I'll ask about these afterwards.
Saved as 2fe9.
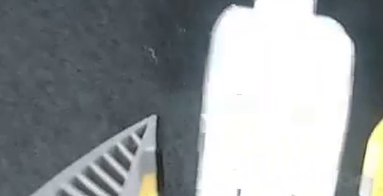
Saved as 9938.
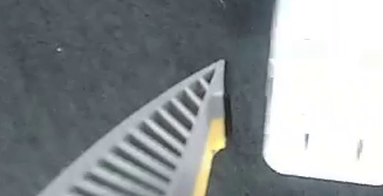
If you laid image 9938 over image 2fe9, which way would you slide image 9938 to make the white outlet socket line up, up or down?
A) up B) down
B
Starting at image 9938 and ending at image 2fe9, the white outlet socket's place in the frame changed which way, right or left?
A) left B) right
A
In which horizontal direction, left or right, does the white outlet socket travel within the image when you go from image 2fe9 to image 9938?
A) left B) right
B
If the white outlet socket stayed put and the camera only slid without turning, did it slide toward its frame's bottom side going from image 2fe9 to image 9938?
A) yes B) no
A
